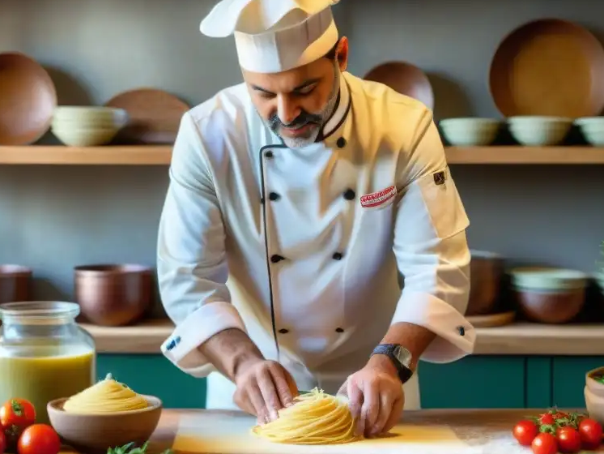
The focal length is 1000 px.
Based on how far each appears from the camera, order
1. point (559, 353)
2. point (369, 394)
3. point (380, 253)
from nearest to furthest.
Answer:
point (369, 394)
point (380, 253)
point (559, 353)

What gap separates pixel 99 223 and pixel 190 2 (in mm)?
918

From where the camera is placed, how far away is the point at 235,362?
2053 mm

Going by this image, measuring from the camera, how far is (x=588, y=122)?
11.5ft

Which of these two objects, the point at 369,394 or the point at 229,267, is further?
the point at 229,267

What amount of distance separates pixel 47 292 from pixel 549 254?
1942 millimetres

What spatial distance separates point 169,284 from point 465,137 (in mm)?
1591

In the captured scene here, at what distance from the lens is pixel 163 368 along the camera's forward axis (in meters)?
3.43

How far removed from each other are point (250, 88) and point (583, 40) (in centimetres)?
209

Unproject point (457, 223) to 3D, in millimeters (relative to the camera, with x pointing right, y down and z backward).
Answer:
(355, -8, -2280)

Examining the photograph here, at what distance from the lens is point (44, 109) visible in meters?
3.77

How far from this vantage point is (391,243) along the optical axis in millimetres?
2400

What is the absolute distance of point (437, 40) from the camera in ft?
12.4

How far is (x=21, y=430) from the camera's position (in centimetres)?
175

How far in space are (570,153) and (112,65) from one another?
1734 millimetres

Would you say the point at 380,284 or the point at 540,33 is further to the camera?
the point at 540,33

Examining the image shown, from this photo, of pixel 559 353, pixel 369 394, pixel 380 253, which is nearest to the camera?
pixel 369 394

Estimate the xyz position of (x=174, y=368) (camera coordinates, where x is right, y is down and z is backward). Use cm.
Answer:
(-44, 48, -342)

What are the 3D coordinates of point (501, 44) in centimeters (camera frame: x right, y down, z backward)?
(75, -69, -375)

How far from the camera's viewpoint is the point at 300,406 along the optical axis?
187 centimetres

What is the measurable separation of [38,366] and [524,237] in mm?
2394

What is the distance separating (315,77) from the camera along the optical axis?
2.06 m

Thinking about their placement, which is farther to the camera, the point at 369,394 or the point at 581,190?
the point at 581,190
